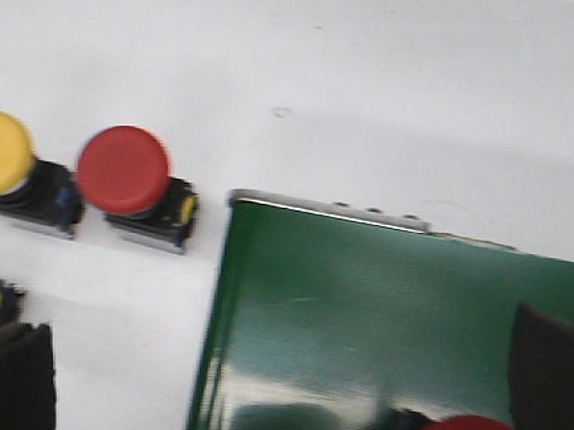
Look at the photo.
what depth is pixel x=452, y=244 at
No need to be exact. Answer in a sentence.
The z-distance from the camera to pixel x=452, y=244 is 25 centimeters.

How far away does pixel x=177, y=148 sit from the point where this was shot? No need to be exact. Answer in a sentence.
From the lens, pixel x=177, y=148 is about 34 centimeters away.

Estimate the real-world distance between pixel x=520, y=150 and pixel x=452, y=244. No need to be exact. Answer in a sentence.
The straight-line distance between pixel x=520, y=150 and pixel x=452, y=244 is 11 centimeters.

